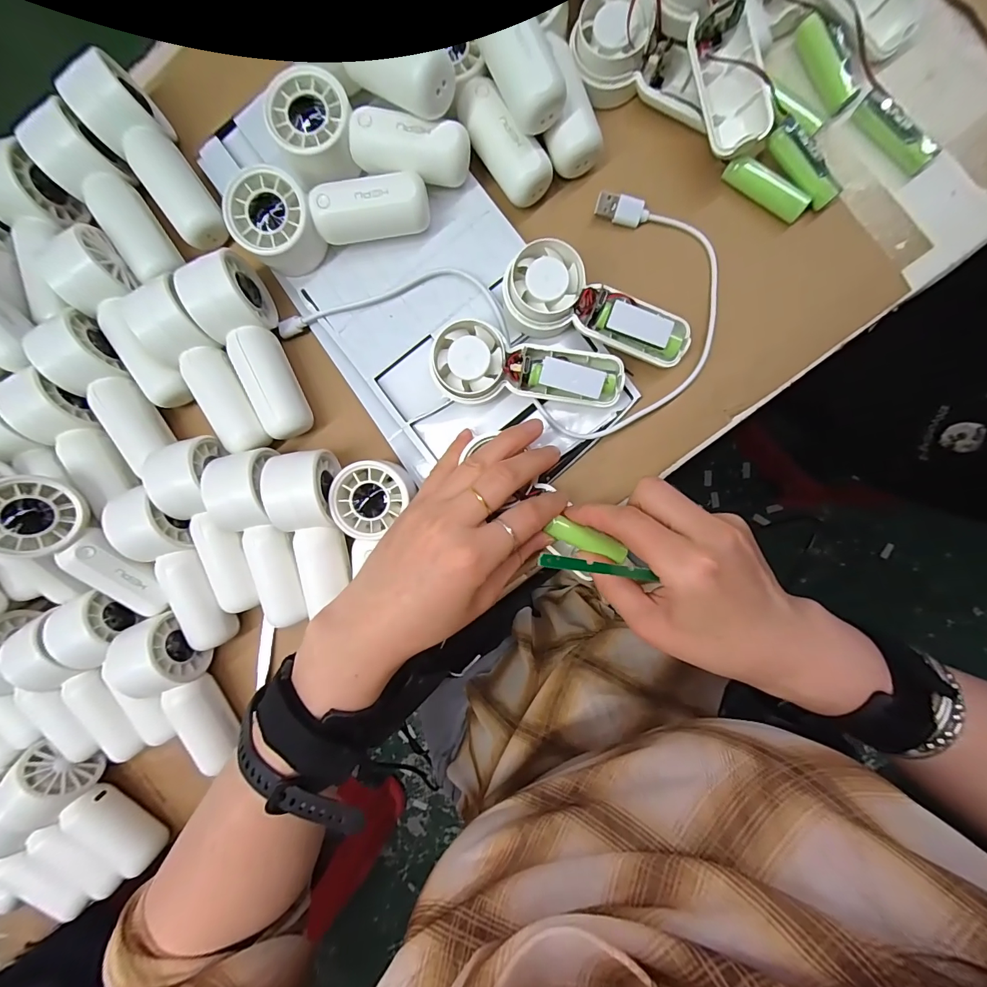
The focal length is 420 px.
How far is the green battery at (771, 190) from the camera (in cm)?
24.1
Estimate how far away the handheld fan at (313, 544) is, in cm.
26.0
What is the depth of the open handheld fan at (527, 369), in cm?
24.6
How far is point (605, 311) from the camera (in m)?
0.227
